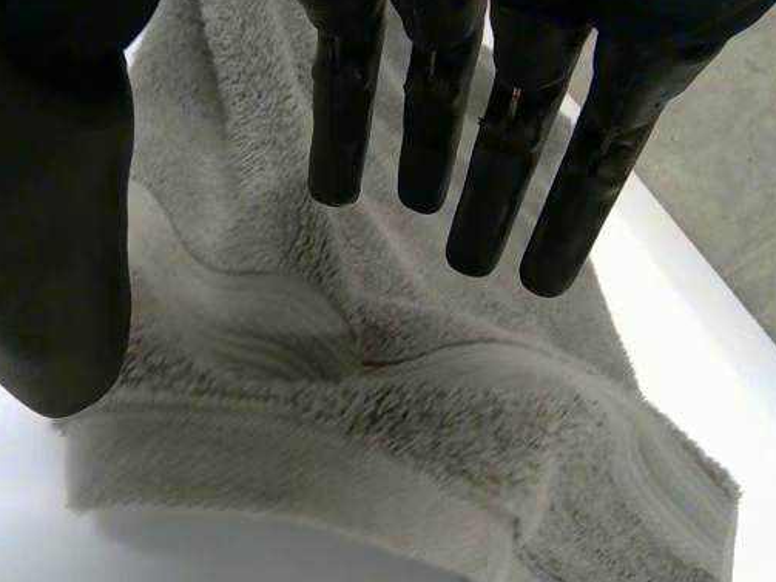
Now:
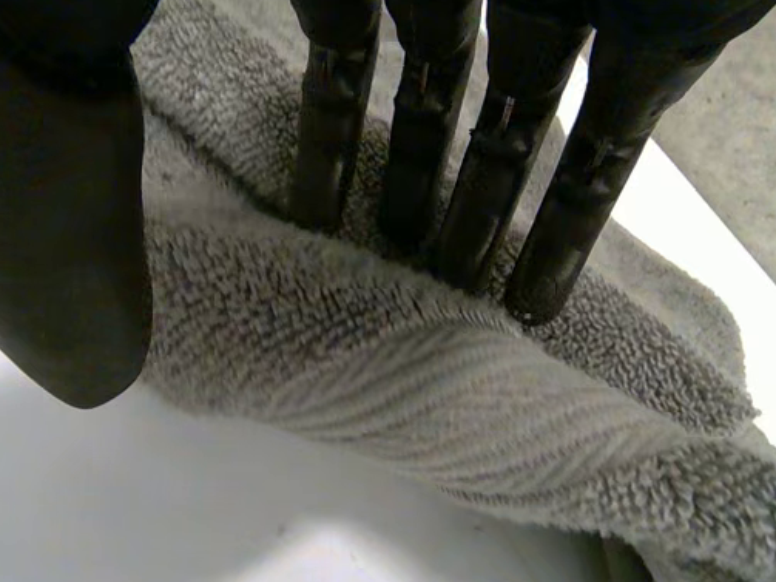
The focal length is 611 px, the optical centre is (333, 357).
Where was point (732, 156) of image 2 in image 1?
out of view
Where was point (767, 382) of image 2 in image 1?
out of view
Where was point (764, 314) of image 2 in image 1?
out of view
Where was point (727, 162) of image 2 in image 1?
out of view
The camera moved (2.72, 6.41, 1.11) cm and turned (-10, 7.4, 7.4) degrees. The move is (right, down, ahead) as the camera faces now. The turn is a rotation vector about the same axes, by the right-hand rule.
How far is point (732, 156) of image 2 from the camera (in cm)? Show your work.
In image 1: out of view, so can't triangulate
Depth by eye ≈ 56.9 cm
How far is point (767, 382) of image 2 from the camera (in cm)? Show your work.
In image 1: out of view, so can't triangulate
Depth by eye ≈ 40.5 cm
